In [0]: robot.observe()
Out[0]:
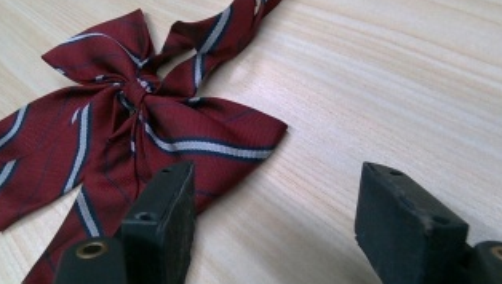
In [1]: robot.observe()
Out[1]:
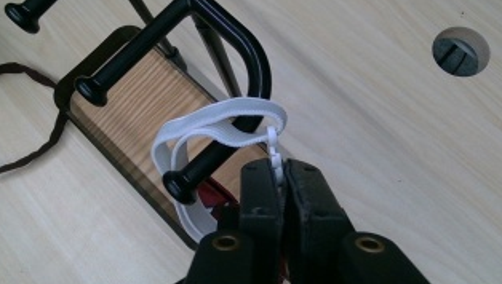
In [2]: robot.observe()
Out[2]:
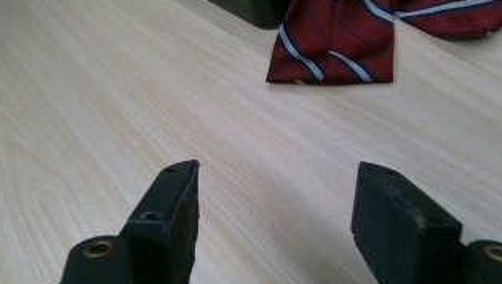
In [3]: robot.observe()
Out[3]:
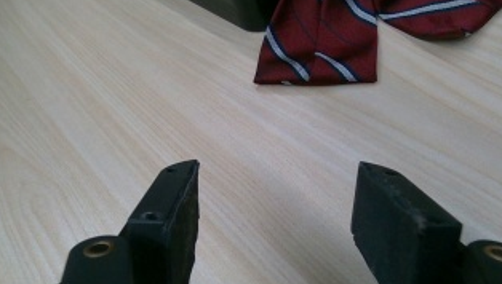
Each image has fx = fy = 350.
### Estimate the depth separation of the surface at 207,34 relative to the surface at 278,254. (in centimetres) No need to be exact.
8

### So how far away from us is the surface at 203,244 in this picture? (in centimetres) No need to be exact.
16

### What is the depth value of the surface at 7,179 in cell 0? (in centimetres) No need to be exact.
17

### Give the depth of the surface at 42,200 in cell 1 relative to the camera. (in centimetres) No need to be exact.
30

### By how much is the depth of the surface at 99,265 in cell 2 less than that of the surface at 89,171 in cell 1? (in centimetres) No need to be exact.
25

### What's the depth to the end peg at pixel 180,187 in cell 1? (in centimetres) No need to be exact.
9

